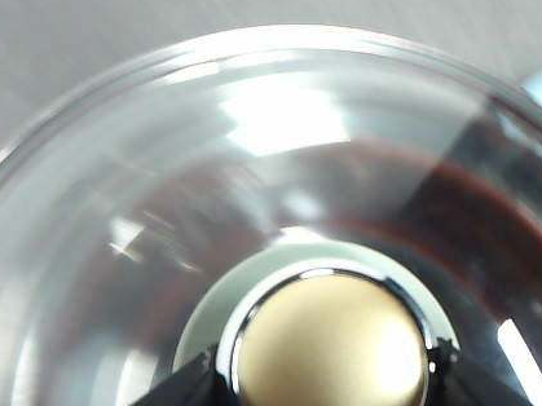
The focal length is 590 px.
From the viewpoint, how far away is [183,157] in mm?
178

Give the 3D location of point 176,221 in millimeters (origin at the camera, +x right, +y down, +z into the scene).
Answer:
(-28, 6, 178)

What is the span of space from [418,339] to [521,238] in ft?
0.252

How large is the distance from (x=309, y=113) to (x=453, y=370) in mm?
95

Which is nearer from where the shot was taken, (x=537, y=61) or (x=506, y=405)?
(x=506, y=405)

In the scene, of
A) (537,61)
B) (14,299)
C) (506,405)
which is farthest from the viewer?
(537,61)

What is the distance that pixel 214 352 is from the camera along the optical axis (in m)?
0.124

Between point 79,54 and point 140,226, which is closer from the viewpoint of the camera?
point 140,226

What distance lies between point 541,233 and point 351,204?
0.057 m

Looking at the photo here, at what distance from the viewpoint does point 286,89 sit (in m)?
0.178

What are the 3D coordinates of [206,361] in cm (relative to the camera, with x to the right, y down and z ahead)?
(-1.3, 3.2, 11.8)

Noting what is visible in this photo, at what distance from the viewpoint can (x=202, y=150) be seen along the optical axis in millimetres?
178

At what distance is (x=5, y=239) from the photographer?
166mm

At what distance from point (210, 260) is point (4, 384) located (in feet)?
0.206

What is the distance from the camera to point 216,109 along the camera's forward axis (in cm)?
17.8

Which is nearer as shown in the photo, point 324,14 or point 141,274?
point 141,274

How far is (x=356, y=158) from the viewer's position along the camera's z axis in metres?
0.178

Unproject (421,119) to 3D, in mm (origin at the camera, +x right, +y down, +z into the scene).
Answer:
(45, -25, 176)

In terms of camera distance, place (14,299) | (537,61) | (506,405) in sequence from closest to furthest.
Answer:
1. (506,405)
2. (14,299)
3. (537,61)

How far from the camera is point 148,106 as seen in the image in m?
0.176

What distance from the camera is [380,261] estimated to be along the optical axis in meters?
0.128

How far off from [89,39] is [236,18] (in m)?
0.102

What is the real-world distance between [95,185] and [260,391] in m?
0.092
